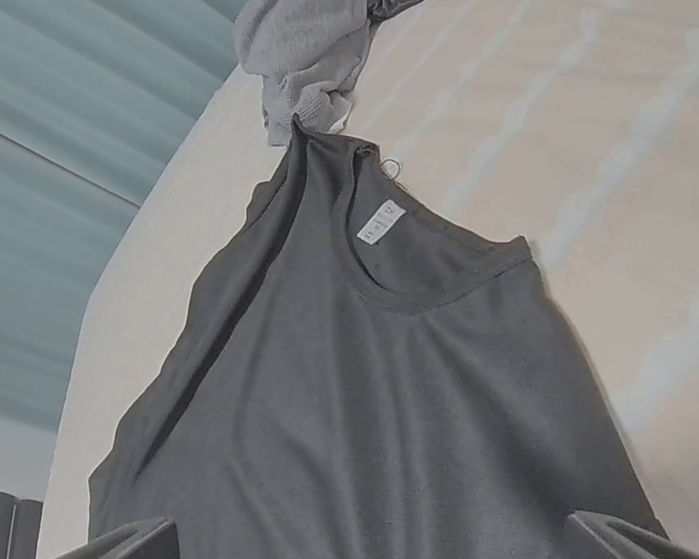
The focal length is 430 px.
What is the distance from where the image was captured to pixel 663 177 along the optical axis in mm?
156

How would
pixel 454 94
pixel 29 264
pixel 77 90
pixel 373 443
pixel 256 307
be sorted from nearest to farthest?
pixel 373 443 < pixel 454 94 < pixel 256 307 < pixel 77 90 < pixel 29 264

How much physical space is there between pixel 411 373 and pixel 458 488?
0.063 meters

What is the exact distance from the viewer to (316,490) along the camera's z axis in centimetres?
21.8

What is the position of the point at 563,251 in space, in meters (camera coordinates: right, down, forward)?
(0.096, -0.013, 0.180)

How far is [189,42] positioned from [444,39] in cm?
135.4

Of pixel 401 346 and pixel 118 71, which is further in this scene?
pixel 118 71

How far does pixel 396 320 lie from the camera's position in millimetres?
231

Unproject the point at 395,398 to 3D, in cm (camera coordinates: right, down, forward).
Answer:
(2.3, 5.9, 20.8)

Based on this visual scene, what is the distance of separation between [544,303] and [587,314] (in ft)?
0.061

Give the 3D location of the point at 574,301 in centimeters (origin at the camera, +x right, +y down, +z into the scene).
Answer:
(9.4, 0.8, 16.7)

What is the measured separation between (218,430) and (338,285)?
0.162 metres

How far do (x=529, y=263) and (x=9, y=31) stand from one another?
1775mm

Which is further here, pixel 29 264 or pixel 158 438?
pixel 29 264

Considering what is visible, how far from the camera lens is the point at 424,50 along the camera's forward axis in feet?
1.182

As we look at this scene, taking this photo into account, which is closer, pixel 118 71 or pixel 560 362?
pixel 560 362

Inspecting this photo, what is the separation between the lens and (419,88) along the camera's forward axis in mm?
334

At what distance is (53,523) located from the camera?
2.289 feet

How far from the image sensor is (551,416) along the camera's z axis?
14.6cm

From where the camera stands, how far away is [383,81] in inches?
15.34

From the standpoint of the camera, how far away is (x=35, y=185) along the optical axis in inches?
57.48

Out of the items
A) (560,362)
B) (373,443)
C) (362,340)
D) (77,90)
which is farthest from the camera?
(77,90)

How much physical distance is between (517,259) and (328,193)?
7.22 inches
